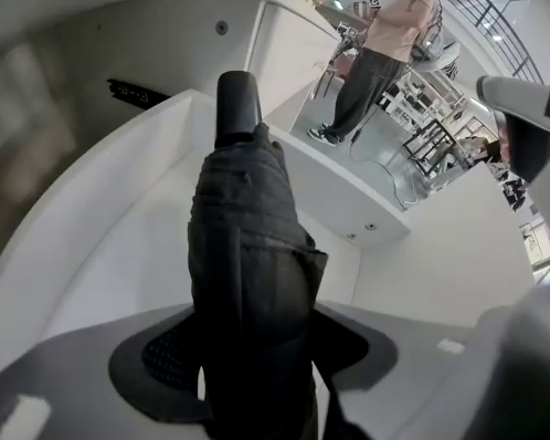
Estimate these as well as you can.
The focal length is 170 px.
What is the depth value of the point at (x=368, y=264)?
around 19.7 cm
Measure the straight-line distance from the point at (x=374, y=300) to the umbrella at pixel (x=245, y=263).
around 16.7 cm
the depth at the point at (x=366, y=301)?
around 16.8 cm
